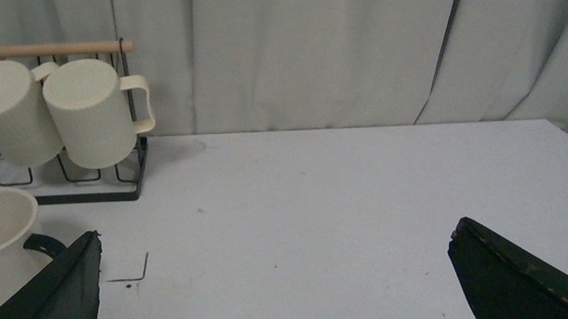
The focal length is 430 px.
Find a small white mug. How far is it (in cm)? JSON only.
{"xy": [0, 96], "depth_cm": 41.9}
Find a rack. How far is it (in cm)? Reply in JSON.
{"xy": [113, 51], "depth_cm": 48.2}
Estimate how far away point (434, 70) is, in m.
0.59
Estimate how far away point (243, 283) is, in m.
0.41
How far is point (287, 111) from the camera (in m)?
0.63
